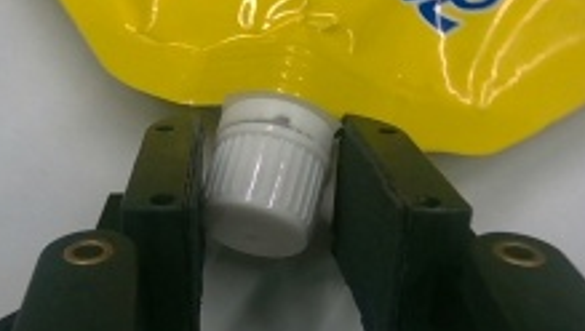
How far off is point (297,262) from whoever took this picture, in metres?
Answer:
0.108 m
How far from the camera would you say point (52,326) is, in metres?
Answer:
0.057 m
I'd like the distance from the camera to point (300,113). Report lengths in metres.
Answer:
0.091 m
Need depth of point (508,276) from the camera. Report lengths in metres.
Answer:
0.067 m
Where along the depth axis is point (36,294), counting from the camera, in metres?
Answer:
0.061 m
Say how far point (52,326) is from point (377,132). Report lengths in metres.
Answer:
0.055 m
